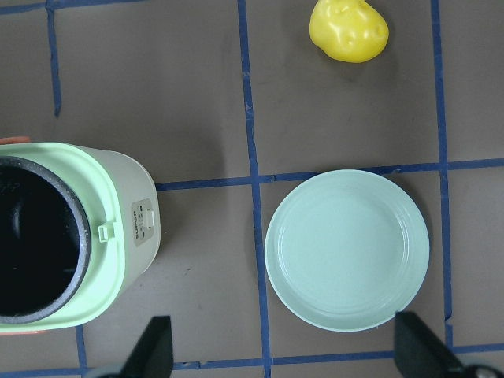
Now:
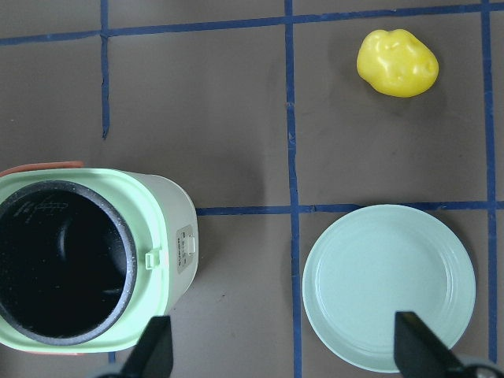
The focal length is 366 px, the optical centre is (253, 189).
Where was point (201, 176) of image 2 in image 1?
[159, 150]
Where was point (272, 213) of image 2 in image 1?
[233, 184]
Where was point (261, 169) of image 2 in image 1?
[219, 141]
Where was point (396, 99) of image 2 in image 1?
[350, 66]
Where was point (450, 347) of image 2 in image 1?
[407, 304]
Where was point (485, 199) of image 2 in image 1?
[437, 161]
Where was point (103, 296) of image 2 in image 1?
[64, 275]
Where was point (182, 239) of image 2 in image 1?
[139, 212]
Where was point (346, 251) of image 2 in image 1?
[306, 218]
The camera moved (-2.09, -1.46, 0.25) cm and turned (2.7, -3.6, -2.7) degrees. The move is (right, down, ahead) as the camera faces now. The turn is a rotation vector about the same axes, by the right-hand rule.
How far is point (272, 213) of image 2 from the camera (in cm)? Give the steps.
In image 1: (233, 184)
Lens distortion: small
Corrected for the turn = (233, 184) rotated by (-2.7, 3.6, 2.7) degrees = (256, 201)
Shift in x = 256 - 272 = -16 px
Pixels from centre = 256 - 253 = 3 px
Depth = (focal length · move right - pixels from centre · move ahead) / shift = (366 · (-2.09) - 3 · 0.25) / (-16) = (-764.94 - 0.75) / (-16) = -765.69 / (-16) = 47.9 cm
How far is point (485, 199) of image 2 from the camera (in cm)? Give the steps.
In image 1: (437, 161)
Lens distortion: small
Corrected for the turn = (437, 161) rotated by (-2.7, 3.6, 2.7) degrees = (467, 187)
Shift in x = 467 - 485 = -18 px
Pixels from centre = 467 - 253 = 214 px
Depth = (focal length · move right - pixels from centre · move ahead) / shift = (366 · (-2.09) - 214 · 0.25) / (-18) = (-764.94 - 53.5) / (-18) = -818.44 / (-18) = 45.5 cm
